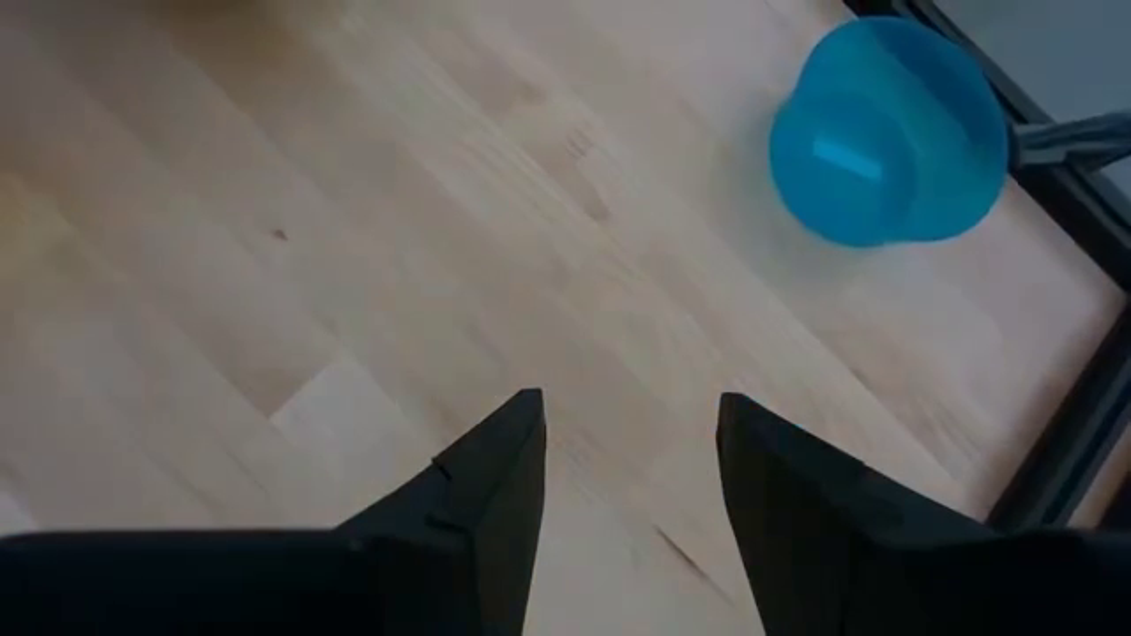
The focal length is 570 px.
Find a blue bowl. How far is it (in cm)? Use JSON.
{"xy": [879, 131], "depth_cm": 32.8}
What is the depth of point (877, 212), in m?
0.32
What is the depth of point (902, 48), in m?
0.30
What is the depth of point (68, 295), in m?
0.25
